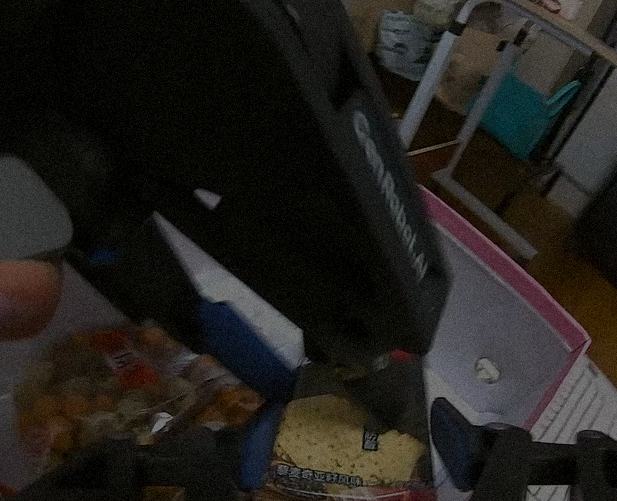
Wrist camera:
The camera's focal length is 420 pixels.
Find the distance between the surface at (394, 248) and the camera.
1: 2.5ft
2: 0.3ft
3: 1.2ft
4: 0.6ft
2
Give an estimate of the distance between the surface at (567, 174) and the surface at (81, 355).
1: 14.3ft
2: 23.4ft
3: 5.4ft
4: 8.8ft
3
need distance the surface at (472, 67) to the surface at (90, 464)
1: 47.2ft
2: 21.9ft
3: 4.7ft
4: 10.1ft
3
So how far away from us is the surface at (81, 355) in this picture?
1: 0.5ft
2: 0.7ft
2
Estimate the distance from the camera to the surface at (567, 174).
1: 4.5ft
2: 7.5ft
1
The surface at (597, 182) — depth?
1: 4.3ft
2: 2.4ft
1
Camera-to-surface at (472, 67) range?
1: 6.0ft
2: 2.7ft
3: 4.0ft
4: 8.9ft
3
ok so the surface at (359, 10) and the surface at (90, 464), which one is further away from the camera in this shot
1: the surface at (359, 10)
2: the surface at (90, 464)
1
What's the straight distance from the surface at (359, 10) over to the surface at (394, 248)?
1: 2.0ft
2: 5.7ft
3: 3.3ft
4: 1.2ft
2
